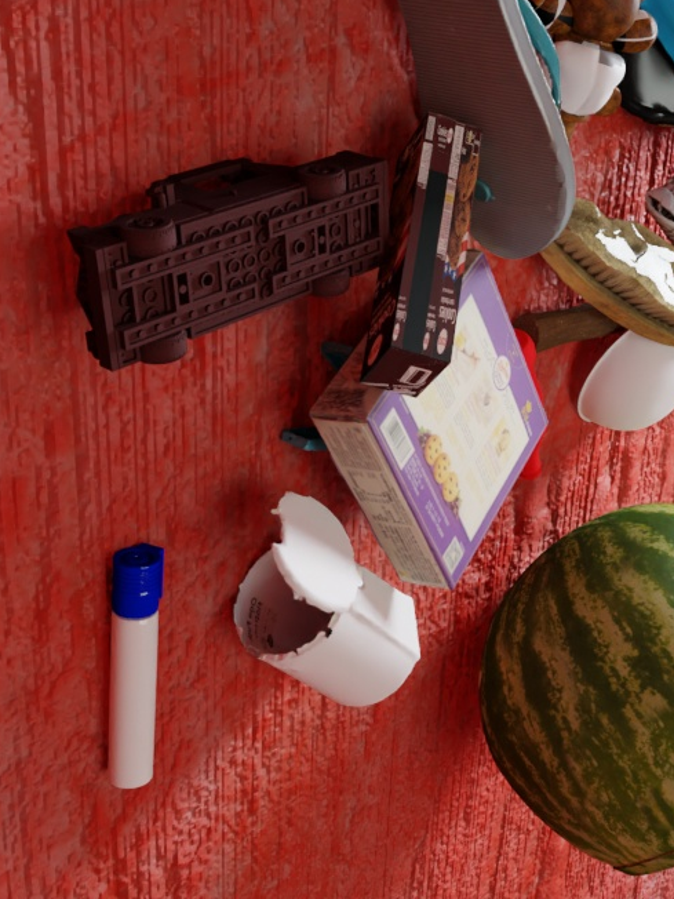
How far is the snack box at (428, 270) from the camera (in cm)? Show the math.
Edges: (450, 118), (398, 391)
Physical size ~ 14.7 cm
Size in pixels = sqrt((450 - 398)**2 + (391 - 118)**2) = 278 px
Focal length ~ 1260 px
Depth = focal length * physical size / size in pixels = 1260 * 14.7 / 278 = 66.6 cm
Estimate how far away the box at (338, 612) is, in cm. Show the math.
Edges: (251, 566), (419, 659)
Physical size ~ 10.9 cm
Size in pixels = sqrt((419 - 251)**2 + (659 - 566)**2) = 192 px
Depth = focal length * physical size / size in pixels = 1260 * 10.9 / 192 = 71.5 cm
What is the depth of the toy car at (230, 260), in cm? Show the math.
Edges: (75, 297), (390, 167)
Physical size ~ 16.0 cm
Size in pixels = sqrt((390 - 75)**2 + (297 - 167)**2) = 341 px
Depth = focal length * physical size / size in pixels = 1260 * 16.0 / 341 = 59.1 cm
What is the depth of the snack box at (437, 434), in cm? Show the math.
Edges: (353, 348), (472, 557)
Physical size ~ 14.2 cm
Size in pixels = sqrt((472 - 353)**2 + (557 - 348)**2) = 241 px
Depth = focal length * physical size / size in pixels = 1260 * 14.2 / 241 = 74.2 cm
